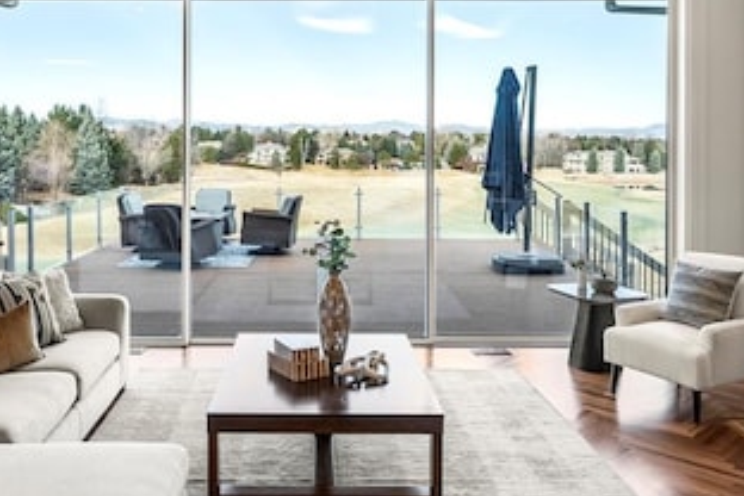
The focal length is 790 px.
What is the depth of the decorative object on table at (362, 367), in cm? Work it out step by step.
Endpoints: (335, 371), (389, 371)
Real span ≈ 23.6 cm
Span in the image = 389 - 335 = 54 px
Distance from the camera = focal length × real span / span in the image = 790 × 23.6 / 54 = 345.3 cm
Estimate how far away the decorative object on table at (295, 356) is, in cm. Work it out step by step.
Endpoints: (267, 359), (327, 360)
Real span ≈ 26.2 cm
Span in the image = √((327 - 267)² + (360 - 359)²) = 60 px
Distance from the camera = focal length × real span / span in the image = 790 × 26.2 / 60 = 345.0 cm
